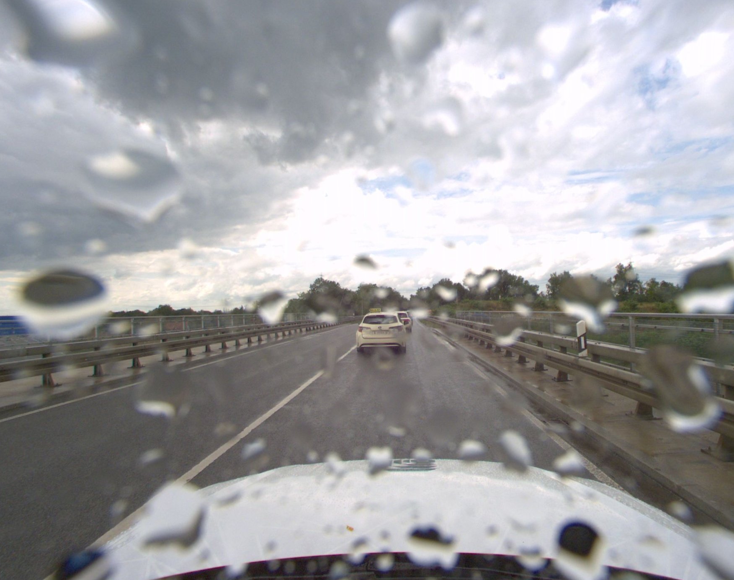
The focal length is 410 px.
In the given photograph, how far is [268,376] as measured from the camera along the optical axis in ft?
31.6

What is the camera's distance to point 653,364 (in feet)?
14.8

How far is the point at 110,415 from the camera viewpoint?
6385mm

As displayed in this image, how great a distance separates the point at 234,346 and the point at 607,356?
14720 mm

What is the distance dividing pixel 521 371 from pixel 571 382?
1641 mm

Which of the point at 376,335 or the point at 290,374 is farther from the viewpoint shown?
the point at 376,335

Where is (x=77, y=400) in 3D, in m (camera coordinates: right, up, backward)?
(-5.12, -1.96, -7.59)

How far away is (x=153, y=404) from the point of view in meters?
6.98

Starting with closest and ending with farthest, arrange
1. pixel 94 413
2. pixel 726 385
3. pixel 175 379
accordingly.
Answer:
pixel 726 385 < pixel 94 413 < pixel 175 379

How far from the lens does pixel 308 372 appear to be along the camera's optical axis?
10131 millimetres

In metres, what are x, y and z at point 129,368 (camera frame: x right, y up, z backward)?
(-6.20, -2.08, -11.12)

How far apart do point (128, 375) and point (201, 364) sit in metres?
2.34

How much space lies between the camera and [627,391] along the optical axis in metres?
4.64

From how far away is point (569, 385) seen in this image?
6819 mm

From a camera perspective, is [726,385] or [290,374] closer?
[726,385]

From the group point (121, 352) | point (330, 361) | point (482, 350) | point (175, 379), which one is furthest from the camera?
point (482, 350)

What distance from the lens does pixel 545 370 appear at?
27.8 ft

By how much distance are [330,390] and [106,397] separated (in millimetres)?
4007

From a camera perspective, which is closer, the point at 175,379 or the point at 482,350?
the point at 175,379

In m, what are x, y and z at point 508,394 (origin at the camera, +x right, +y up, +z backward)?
(2.46, -1.79, -6.77)

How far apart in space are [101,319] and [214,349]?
376 cm

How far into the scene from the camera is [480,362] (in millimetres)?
10870

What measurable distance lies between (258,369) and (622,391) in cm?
839
